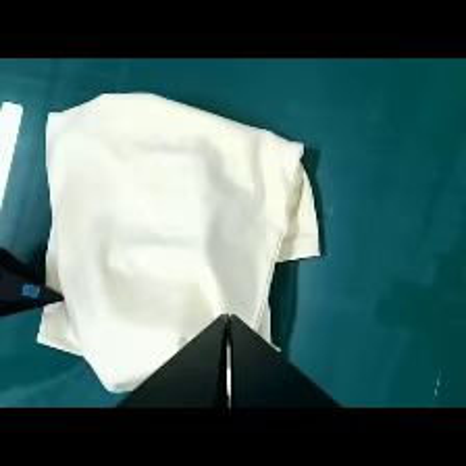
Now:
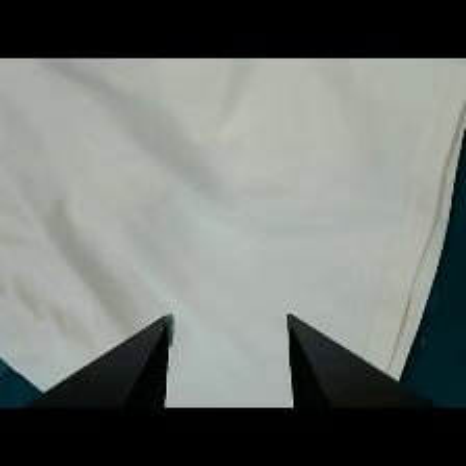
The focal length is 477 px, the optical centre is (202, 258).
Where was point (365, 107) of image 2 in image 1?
out of view
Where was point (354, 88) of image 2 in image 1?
out of view
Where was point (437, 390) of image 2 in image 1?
out of view
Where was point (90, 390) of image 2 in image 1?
on the gripper
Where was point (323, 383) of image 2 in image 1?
on the gripper
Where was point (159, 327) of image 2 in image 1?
on the gripper
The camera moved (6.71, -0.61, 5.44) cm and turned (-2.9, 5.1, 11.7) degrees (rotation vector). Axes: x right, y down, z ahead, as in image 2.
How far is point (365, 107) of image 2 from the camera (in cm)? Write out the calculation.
In image 1: out of view, so can't triangulate
Depth by eye ≈ 30.8 cm
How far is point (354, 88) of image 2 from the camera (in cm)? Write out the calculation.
In image 1: out of view, so can't triangulate
Depth by eye ≈ 30.9 cm
